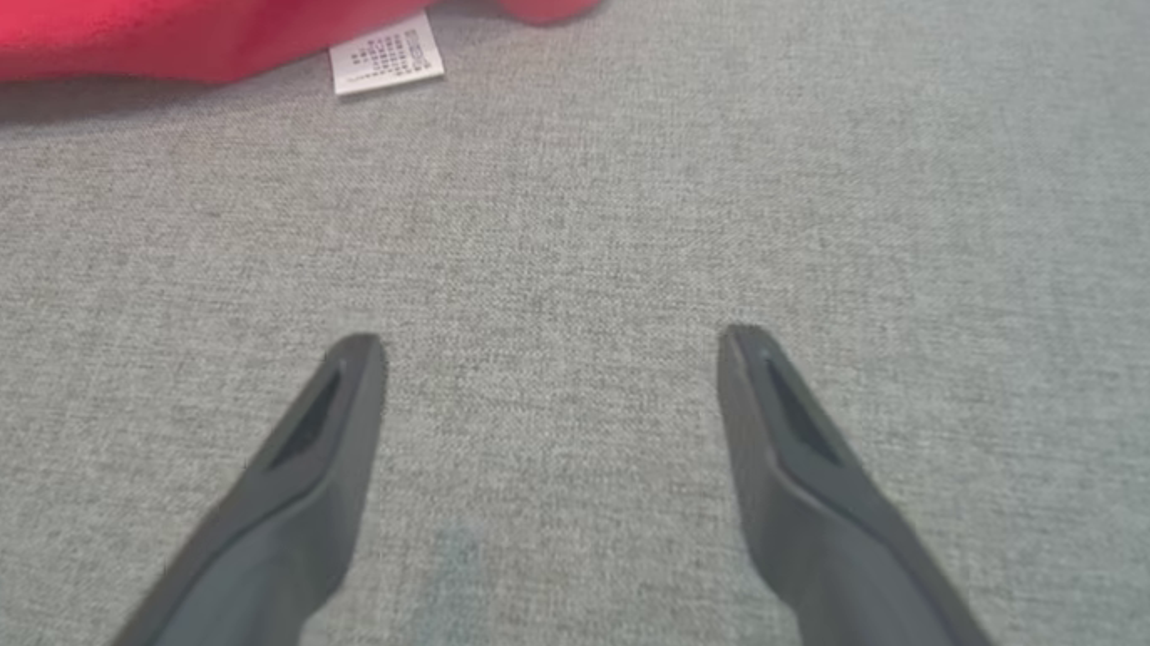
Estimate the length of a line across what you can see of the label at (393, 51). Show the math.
True size: about 2.5 cm
Edges: (332, 65), (433, 43)
Apparent size = sqrt((433 - 332)^2 + (65 - 43)^2) = 103 px
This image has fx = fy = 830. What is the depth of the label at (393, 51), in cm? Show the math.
Distance from the camera = focal length * true size / apparent size = 830 * 2.5 / 103 = 20.1 cm
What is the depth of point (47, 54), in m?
0.18
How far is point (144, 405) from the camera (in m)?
0.15
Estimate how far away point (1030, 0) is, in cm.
20.2
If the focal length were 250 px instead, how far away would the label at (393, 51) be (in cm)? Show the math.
Distance from the camera = focal length * true size / apparent size = 250 * 2.5 / 103 = 6.1 cm
